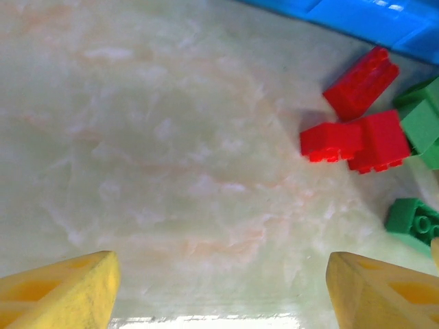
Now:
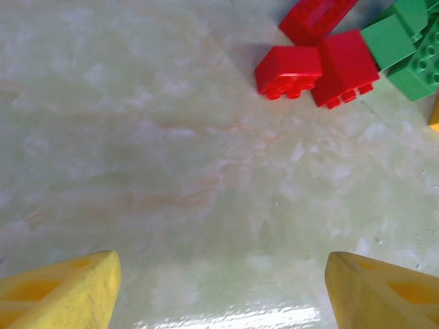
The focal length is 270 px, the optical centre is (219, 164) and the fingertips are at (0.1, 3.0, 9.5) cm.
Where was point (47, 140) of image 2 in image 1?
[119, 187]
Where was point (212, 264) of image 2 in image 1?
[250, 309]
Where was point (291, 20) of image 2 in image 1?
[336, 92]
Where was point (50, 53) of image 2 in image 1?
[128, 107]
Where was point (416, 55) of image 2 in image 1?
out of view
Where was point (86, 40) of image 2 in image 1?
[158, 97]
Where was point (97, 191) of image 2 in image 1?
[158, 237]
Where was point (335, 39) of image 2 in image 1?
[376, 117]
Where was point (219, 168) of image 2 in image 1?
[263, 222]
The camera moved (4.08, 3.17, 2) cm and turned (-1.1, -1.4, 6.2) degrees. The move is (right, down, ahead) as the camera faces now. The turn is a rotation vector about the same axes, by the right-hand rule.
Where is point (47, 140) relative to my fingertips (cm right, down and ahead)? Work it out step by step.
Match in image 1: (119, 187)
Lens distortion: small
With the camera's turn undone = (119, 187) rotated by (1.1, 1.4, -6.2) degrees = (129, 192)
Shift in x = 129 - 47 = 82 px
Pixels from centre = 129 - 219 = -90 px
Depth = (focal length * move right - pixels from centre * move ahead) / shift = (270 * 4.08 - (-90) * 2) / 82 = (1101.6 - (-180)) / 82 = 1281.6 / 82 = 15.6 cm
Right of the camera = (x - centre x) * depth / focal length = (47 - 219) * 15.6 / 270 = -9.9 cm
Down from the camera = (y - centre y) * depth / focal length = (140 - 164) * 15.6 / 270 = -1.4 cm
From the fingertips = (right, down, depth) - fingertips = (-9.9, -1.4, 15.6) - (0.1, 3.0, 9.5) = (-10.0, -4.4, 6.1) cm
If I closed now, would that point be between the fingertips? no
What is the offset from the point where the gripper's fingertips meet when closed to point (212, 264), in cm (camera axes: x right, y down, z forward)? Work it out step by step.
Match in image 1: (250, 309)
Lens distortion: small
With the camera's turn undone = (250, 309) rotated by (1.1, 1.4, -6.2) degrees = (271, 298)
Shift in x = 271 - 212 = 59 px
Pixels from centre = 271 - 219 = 52 px
Depth = (focal length * move right - pixels from centre * move ahead) / shift = (270 * 4.08 - 52 * 2) / 59 = (1101.6 - 104) / 59 = 997.6 / 59 = 16.9 cm
Right of the camera = (x - centre x) * depth / focal length = (212 - 219) * 16.9 / 270 = -0.4 cm
Down from the camera = (y - centre y) * depth / focal length = (264 - 164) * 16.9 / 270 = 6.3 cm
From the fingertips = (right, down, depth) - fingertips = (-0.4, 6.3, 16.9) - (0.1, 3.0, 9.5) = (-0.5, 3.3, 7.4) cm
If I closed now, would that point be between the fingertips? no
